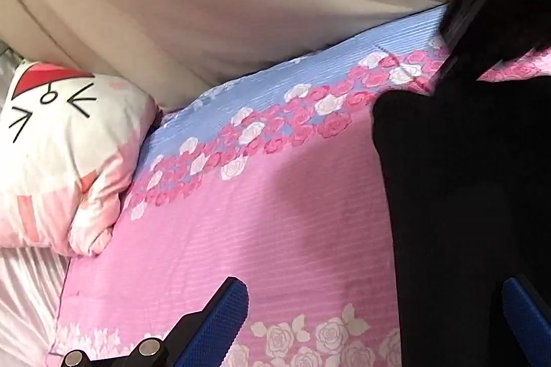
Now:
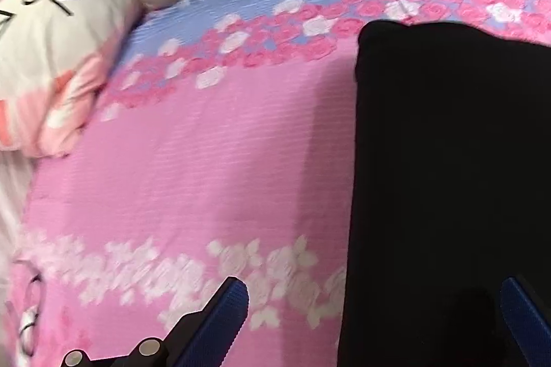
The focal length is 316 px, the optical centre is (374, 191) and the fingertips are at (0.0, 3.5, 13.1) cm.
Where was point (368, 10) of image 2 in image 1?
[374, 81]
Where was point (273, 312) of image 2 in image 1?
out of view
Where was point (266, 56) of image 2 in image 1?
[285, 141]
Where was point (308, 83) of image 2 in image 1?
[330, 158]
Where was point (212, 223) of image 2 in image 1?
[253, 305]
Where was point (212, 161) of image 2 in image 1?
[246, 246]
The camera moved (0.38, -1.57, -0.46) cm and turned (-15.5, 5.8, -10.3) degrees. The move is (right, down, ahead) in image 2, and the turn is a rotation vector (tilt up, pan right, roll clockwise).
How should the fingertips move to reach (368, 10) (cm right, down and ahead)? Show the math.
In image 1: (374, 81)
Lens distortion: too large to triangulate
Depth ≈ 28.3 cm
Right of the camera ≈ -0.6 cm
Down from the camera ≈ -18.4 cm
From the fingertips = (right, down, depth) − fingertips = (-0.6, -18.4, 28.3) − (0.0, 3.5, 13.1) = (-0.6, -21.9, 15.2) cm
Between the fingers? no
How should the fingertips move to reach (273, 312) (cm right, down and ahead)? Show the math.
In image 1: out of view, so can't triangulate
Depth ≈ 17.4 cm
Right of the camera ≈ -6.1 cm
Down from the camera ≈ 7.3 cm
From the fingertips = (right, down, depth) − fingertips = (-6.1, 7.3, 17.4) − (0.0, 3.5, 13.1) = (-6.1, 3.8, 4.3) cm
Between the fingers? no
